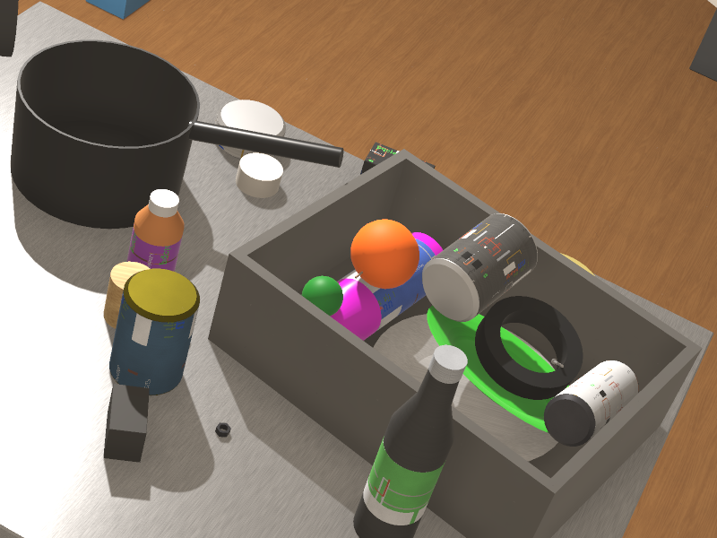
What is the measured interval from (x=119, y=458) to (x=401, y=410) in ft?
0.918

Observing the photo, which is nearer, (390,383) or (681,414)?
(390,383)

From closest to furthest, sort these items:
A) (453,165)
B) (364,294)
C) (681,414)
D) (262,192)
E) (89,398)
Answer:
(89,398), (364,294), (262,192), (681,414), (453,165)

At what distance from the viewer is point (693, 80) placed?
3920 millimetres

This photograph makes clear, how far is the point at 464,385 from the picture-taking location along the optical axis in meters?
1.610

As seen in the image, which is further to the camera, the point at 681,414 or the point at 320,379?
the point at 681,414

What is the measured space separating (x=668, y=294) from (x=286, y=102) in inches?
37.12

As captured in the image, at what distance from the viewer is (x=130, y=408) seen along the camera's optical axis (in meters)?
1.423

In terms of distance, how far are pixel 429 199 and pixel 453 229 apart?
0.043 metres

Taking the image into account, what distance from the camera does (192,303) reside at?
4.755ft

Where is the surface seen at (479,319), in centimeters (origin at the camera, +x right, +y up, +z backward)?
(13.1, -5.5, -163.4)

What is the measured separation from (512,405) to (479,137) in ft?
6.627

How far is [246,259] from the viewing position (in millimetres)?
1501

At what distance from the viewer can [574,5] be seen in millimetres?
4067

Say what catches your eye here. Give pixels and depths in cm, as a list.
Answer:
- bottle (412,453): 133.5 cm
- block (126,423): 140.8 cm

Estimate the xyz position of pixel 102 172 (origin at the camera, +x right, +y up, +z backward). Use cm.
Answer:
(-27.3, 10.3, -161.2)

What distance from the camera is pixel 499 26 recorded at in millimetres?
3886

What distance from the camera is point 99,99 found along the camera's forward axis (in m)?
1.783
